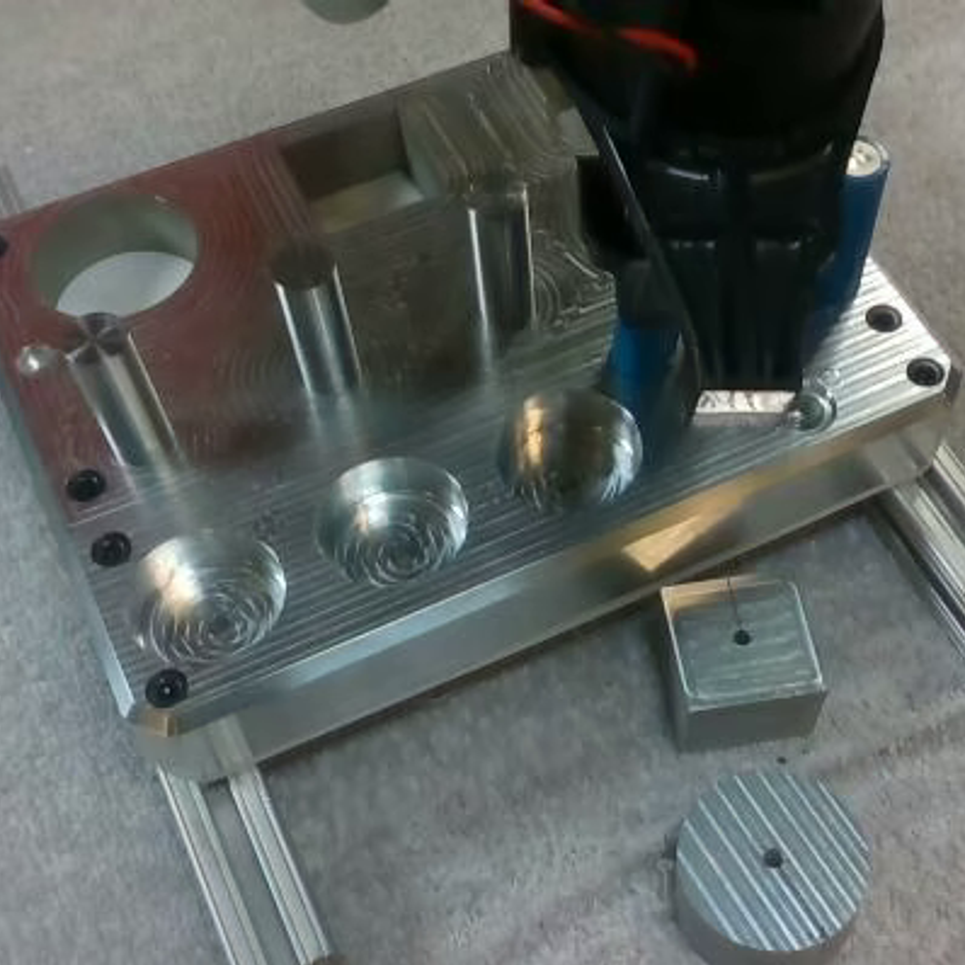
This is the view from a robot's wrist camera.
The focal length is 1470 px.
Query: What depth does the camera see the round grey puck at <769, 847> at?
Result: Around 14.9 inches.
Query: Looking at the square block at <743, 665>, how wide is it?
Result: Around 1.6 inches.
